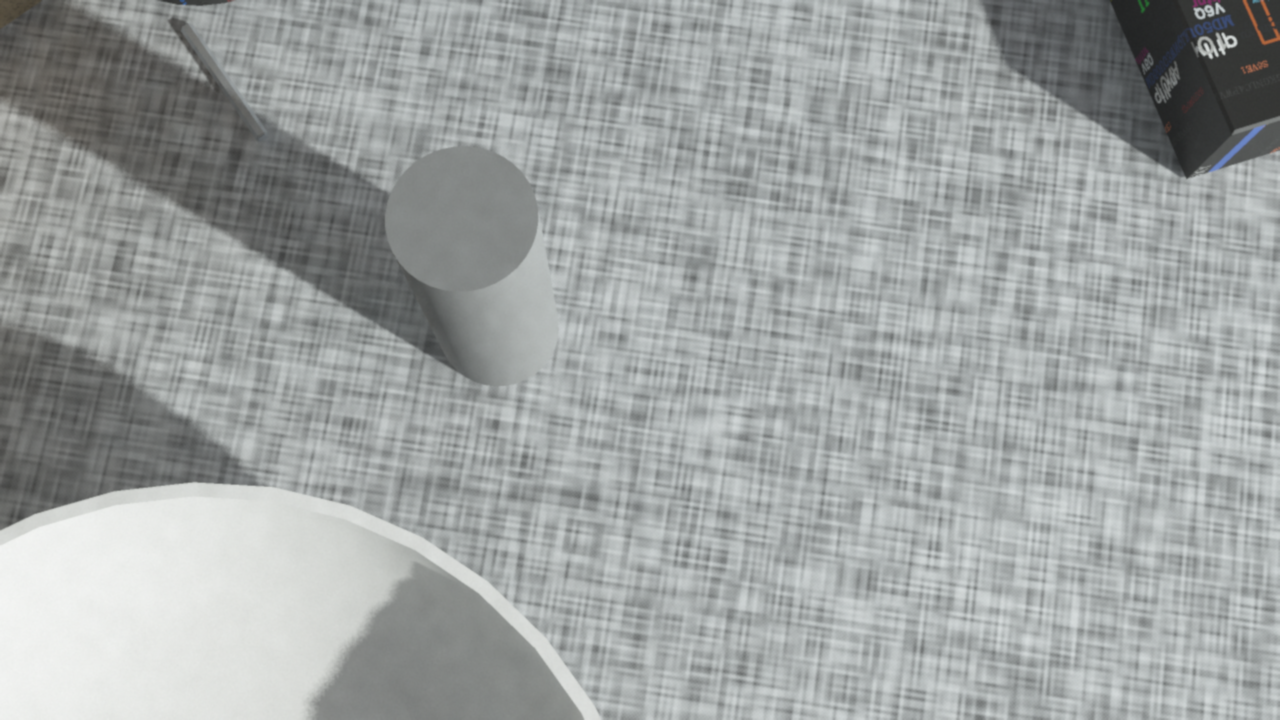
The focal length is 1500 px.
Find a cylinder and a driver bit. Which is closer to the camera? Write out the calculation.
Cylinder: pixel (476, 262), depth ≈ 29.6 cm
Driver bit: pixel (224, 82), depth ≈ 39.4 cm
Compare the depths: 29.6 < 39.4
Closer: cylinder
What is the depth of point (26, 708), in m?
0.344
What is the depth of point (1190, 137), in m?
0.383
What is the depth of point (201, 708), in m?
0.354
